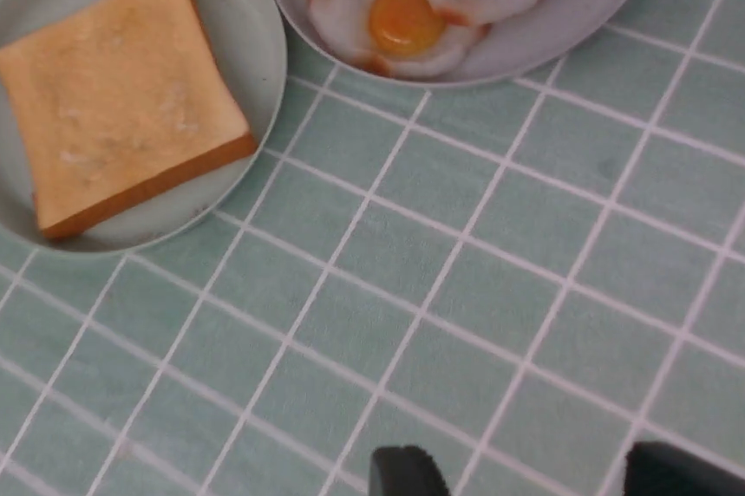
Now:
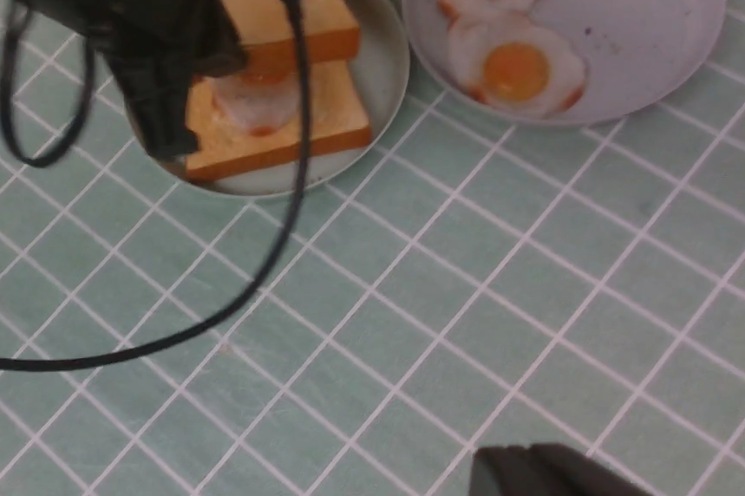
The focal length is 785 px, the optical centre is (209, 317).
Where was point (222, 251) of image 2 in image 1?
[104, 322]
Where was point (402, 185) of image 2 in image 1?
[305, 194]
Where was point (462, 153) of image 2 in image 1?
[371, 140]
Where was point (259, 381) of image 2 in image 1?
[170, 486]
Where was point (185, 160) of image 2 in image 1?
[36, 219]
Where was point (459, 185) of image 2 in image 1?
[373, 182]
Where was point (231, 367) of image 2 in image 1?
[135, 472]
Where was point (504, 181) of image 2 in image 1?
[427, 166]
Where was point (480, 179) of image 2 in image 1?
[397, 169]
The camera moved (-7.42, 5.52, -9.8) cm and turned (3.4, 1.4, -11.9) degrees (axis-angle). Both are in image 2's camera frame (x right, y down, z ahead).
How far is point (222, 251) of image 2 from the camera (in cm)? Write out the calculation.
Match in image 1: (104, 322)
Lens distortion: small
Without the rotation = (104, 322) rotated by (-3.4, -1.4, 11.9) degrees = (81, 345)
Shift in x = 81 − 222 = -141 px
Pixels from centre = 81 − 209 = -128 px
Depth = (focal length × move right − pixels from centre × move ahead) ÷ shift = (785 × (-7.42) − (-128) × (-9.8)) ÷ (-141) = (-5824.7 − 1254.4) ÷ (-141) = -7079.1 ÷ (-141) = 50.2 cm
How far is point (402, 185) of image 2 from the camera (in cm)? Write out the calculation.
Match in image 1: (305, 194)
Lens distortion: small
Without the rotation = (305, 194) rotated by (-3.4, -1.4, 11.9) degrees = (303, 261)
Shift in x = 303 − 402 = -99 px
Pixels from centre = 303 − 209 = 94 px
Depth = (focal length × move right − pixels from centre × move ahead) ÷ shift = (785 × (-7.42) − 94 × (-9.8)) ÷ (-99) = (-5824.7 − (-921.2)) ÷ (-99) = -4903.5 ÷ (-99) = 49.5 cm
